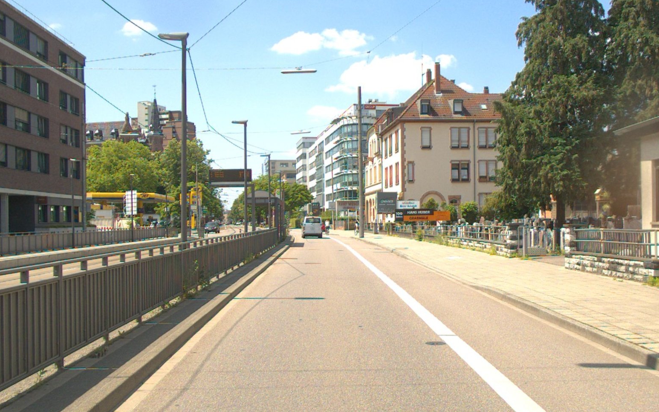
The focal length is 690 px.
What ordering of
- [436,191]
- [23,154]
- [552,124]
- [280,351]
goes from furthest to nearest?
[436,191]
[23,154]
[552,124]
[280,351]

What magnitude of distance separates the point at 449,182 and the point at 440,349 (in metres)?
65.6

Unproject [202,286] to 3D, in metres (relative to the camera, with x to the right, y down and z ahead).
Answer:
(-2.25, 1.36, 12.19)

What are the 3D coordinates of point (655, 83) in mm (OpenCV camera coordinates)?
(15091, -5399, 31568)

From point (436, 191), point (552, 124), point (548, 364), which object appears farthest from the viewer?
point (436, 191)

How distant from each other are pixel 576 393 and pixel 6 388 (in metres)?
4.76

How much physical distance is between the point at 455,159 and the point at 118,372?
6848 cm

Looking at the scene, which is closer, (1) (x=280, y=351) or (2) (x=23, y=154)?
(1) (x=280, y=351)

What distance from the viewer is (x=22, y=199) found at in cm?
5438

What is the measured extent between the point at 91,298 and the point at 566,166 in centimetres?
2762

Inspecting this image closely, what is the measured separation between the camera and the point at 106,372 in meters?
6.04

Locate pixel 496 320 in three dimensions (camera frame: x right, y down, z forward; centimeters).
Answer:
(256, 167, 1048)

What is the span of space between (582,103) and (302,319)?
24672 mm

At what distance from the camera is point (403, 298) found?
1365 centimetres

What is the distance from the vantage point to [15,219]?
56906 millimetres

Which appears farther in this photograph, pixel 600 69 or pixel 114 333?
pixel 600 69

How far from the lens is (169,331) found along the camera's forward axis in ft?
28.1

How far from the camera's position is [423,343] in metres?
8.37

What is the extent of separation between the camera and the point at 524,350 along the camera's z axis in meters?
7.97

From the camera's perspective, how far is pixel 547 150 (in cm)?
3197

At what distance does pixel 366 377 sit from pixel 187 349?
2373 millimetres

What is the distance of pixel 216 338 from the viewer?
848 cm
